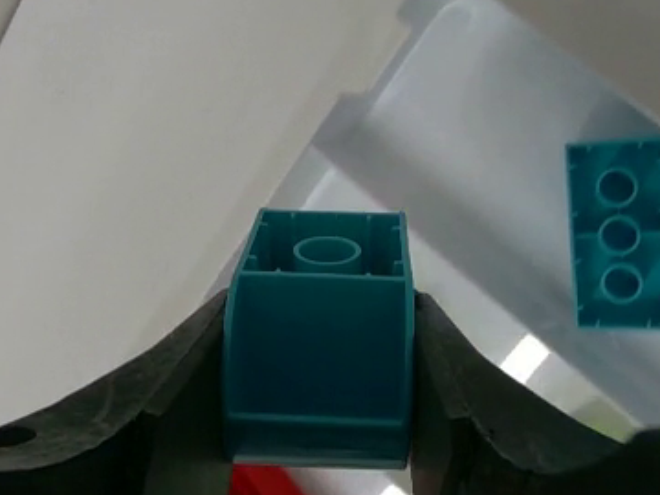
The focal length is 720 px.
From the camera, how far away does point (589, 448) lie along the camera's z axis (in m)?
0.072

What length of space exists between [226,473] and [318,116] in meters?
0.194

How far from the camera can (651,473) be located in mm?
35

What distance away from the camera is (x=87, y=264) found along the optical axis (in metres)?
0.363

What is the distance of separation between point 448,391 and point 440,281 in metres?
0.190

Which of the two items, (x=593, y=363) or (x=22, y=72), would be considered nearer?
(x=593, y=363)

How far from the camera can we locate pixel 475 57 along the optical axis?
10.47 inches

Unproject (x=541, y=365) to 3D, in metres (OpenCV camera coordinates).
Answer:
(0.079, 0.044, 0.269)

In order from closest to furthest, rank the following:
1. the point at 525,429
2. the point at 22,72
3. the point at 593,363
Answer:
the point at 525,429 < the point at 593,363 < the point at 22,72

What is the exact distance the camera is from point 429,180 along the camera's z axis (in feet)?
0.905

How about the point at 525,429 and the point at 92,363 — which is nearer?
the point at 525,429

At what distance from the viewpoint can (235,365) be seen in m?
0.124

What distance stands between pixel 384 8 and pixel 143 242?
0.158 metres

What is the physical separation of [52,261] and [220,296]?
262 millimetres

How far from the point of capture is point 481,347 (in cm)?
27.8

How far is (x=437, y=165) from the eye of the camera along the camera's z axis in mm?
275

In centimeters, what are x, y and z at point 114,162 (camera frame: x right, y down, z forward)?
(-10.3, -4.1, 34.7)

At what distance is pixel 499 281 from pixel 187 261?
14.5 cm

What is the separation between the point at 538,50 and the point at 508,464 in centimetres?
22.0

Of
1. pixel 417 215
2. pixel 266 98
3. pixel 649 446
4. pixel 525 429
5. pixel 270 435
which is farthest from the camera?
pixel 266 98

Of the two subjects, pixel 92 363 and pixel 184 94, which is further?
pixel 92 363

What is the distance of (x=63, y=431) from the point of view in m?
0.079

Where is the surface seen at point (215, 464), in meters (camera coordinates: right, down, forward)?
(-0.018, 0.034, 0.116)
